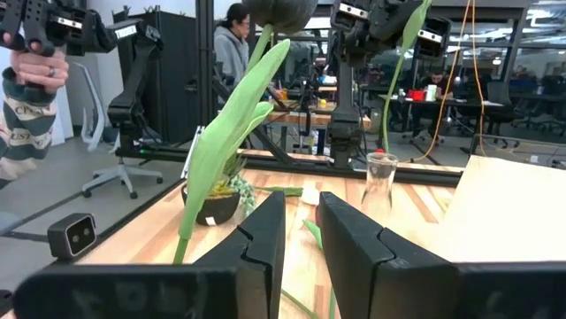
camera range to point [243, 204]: 51.6 cm
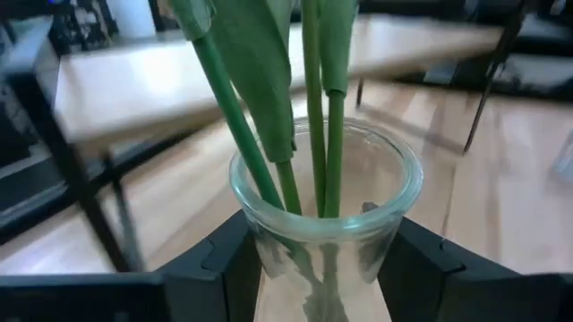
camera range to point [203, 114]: 17.7 cm
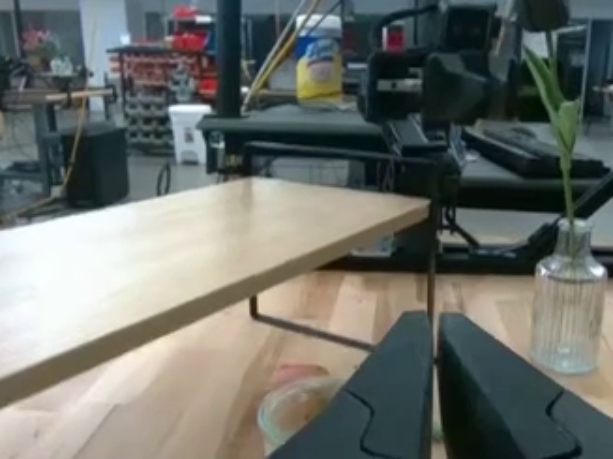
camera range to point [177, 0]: 437.9 cm
